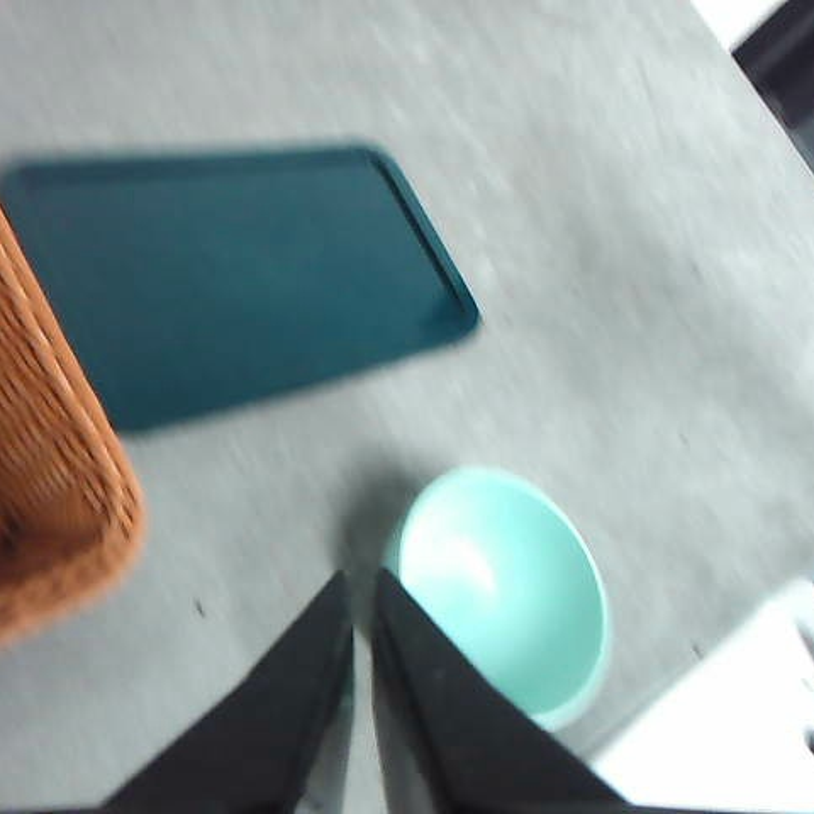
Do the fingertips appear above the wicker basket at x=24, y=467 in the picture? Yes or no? No
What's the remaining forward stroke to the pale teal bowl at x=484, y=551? Approx. 26.2 centimetres
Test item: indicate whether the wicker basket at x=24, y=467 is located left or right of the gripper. Left
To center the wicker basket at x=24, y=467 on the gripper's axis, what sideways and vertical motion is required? Left: 13.5 centimetres, down: 5.8 centimetres
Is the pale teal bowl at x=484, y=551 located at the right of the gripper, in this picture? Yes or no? Yes
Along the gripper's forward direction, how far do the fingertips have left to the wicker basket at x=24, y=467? Approx. 17.3 centimetres
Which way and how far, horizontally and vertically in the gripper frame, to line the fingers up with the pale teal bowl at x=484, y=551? Right: 6.5 centimetres, down: 15.0 centimetres
